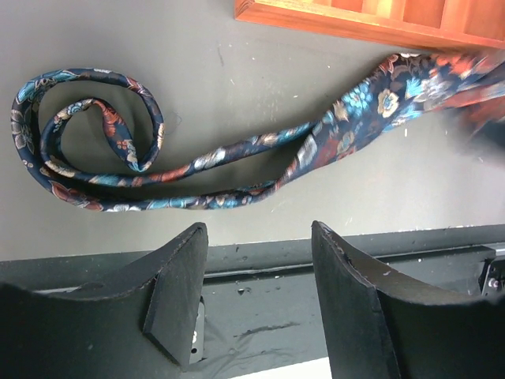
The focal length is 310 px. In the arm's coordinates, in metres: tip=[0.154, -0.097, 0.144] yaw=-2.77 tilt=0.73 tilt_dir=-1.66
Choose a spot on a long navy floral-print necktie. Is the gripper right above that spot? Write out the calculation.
Long navy floral-print necktie: pixel (409, 86)
Where the gripper would land: (204, 179)
Offset right in the picture ≈ 0.193 m
Offset up in the picture ≈ 0.080 m
Picture right, in the arm's axes = (cos(yaw), sin(yaw)) = (cos(-2.77), sin(-2.77)) = (-0.932, -0.363)
Picture up, in the arm's axes = (-sin(yaw), cos(yaw)) = (0.363, -0.932)
Move = offset right * picture right + offset up * picture up = 0.193 * (-0.932, -0.363) + 0.080 * (0.363, -0.932) = (-0.151, -0.145) m
Target = tip + move = (0.154, -0.097) + (-0.151, -0.145) = (0.003, -0.242) m
Length of the move = sqrt((-0.151)^2 + (-0.145)^2) = 0.209 m
Lined up (within 0.02 m)? 0.209 >= 0.02, so no
